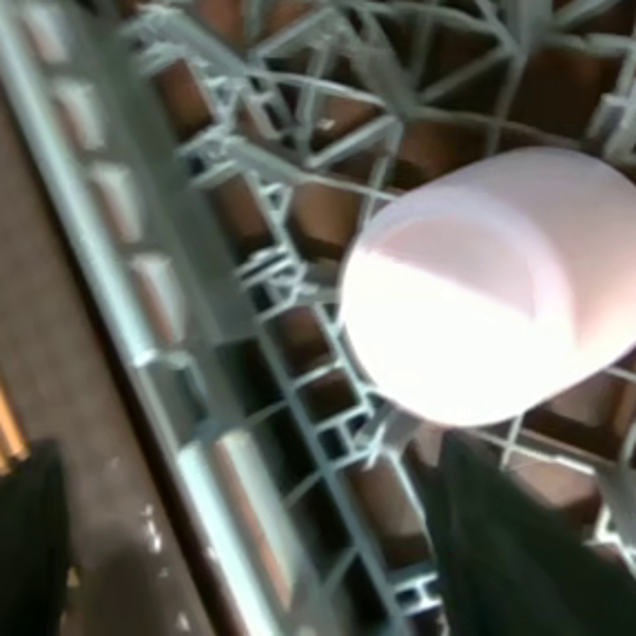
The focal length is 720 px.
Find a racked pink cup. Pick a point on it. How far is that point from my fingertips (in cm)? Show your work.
Where the fingertips would meet: at (235, 497), depth: about 9.5 cm
Racked pink cup: at (506, 267), depth: about 15.7 cm
Forward = object depth - fingertip depth = 15.7 - 9.5 = 6.2 cm
Right of the fingertips: about 5.9 cm
Down from the fingertips: about -2.8 cm
Distance = sqrt(forward^2 + right^2 + down^2) = sqrt(6.2^2 + 5.9^2 + (-2.8)^2) = 9.0 cm
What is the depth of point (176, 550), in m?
0.325
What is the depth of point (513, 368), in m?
0.157
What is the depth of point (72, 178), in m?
0.246
